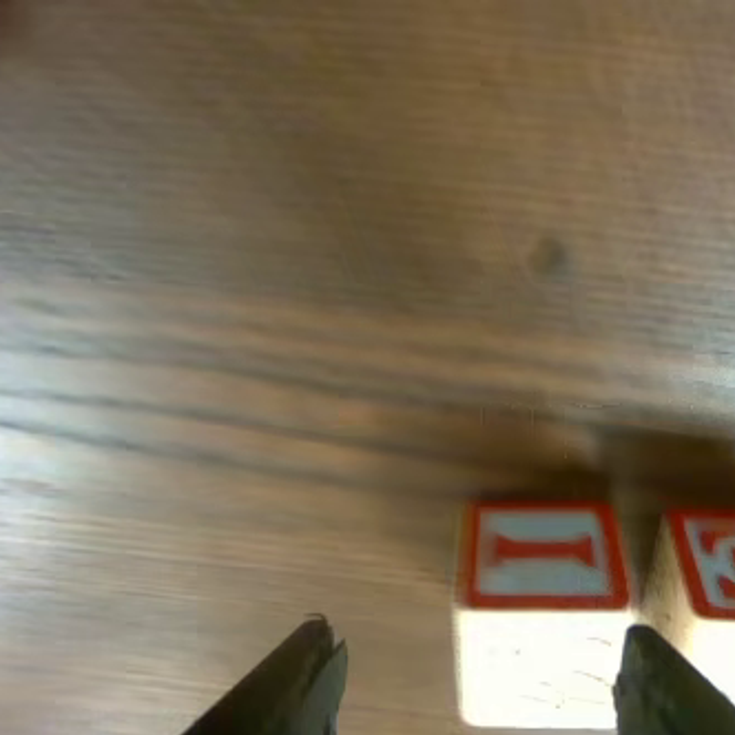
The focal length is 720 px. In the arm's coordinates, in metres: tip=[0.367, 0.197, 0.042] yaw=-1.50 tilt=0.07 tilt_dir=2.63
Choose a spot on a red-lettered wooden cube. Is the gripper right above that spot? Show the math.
Red-lettered wooden cube: pixel (541, 576)
Where the gripper would land: (485, 453)
Error right in the picture ≈ 0.010 m
Error up in the picture ≈ -0.011 m
Picture right, in the arm's axes = (cos(yaw), sin(yaw)) = (cos(-1.50), sin(-1.50)) = (0.071, -0.997)
Picture up, in the arm's axes = (-sin(yaw), cos(yaw)) = (0.997, 0.071)
Move = error right × picture right + error up × picture up = 0.010 × (0.071, -0.997) + (-0.011) × (0.997, 0.071) = (-0.010, -0.011) m
New position = tip + move = (0.367, 0.197) + (-0.010, -0.011) = (0.357, 0.186) m
Distance to move = √((-0.010)² + (-0.011)²) = 0.015 m
Lined up (within 0.02 m)? 0.015 < 0.02, so yes
